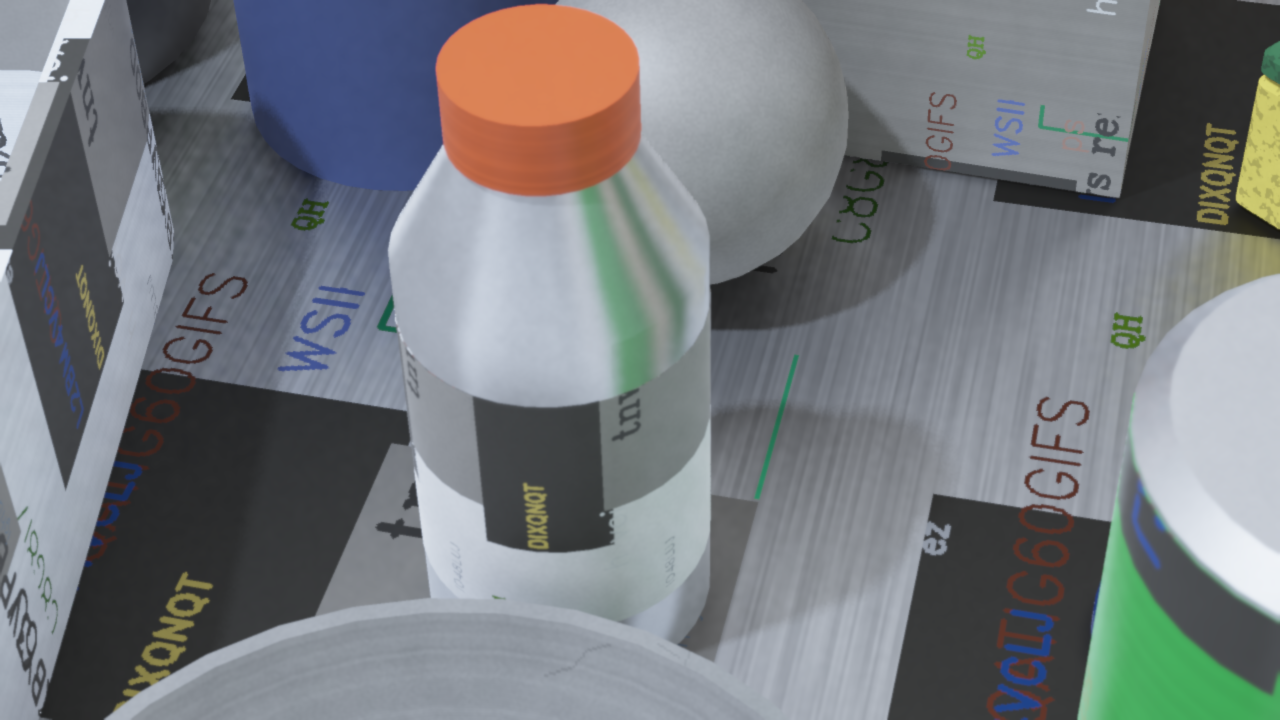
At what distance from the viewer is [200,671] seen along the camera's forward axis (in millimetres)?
369

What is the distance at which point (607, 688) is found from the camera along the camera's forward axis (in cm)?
37.4

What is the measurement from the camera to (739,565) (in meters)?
0.425

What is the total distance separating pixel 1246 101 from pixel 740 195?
14.4 centimetres

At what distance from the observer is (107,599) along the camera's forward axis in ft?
1.384

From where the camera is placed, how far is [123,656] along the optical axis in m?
0.412

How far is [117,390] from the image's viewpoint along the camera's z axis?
0.449m

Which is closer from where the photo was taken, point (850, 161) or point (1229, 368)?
point (1229, 368)

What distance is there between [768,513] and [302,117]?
0.140 metres

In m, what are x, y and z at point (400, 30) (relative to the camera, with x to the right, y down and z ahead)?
(-0.049, -0.067, 0.476)

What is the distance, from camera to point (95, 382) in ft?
1.423

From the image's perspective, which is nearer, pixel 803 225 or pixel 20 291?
pixel 20 291

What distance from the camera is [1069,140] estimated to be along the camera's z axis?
0.490 meters

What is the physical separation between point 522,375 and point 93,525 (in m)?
0.119

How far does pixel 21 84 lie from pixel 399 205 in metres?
0.082

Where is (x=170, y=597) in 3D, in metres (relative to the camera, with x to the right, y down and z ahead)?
(-0.084, 0.043, 0.422)

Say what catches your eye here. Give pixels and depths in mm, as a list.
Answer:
- bottle (556, 332): 350 mm

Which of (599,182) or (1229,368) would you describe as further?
(599,182)
